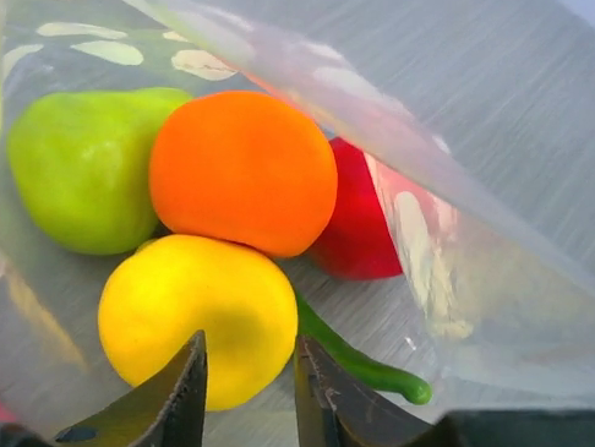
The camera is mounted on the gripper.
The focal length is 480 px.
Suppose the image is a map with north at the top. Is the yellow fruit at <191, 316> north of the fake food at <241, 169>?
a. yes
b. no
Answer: b. no
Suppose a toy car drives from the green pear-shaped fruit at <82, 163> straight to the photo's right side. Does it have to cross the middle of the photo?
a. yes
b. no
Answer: a. yes
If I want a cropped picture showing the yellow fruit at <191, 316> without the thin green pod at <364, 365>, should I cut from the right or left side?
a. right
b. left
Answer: a. right
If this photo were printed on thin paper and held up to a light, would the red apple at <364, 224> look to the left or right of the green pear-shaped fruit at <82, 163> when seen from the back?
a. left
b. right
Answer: a. left
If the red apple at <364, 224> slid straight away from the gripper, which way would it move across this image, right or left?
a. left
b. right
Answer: b. right
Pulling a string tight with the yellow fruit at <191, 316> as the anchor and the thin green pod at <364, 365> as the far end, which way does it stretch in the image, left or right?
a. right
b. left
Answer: a. right
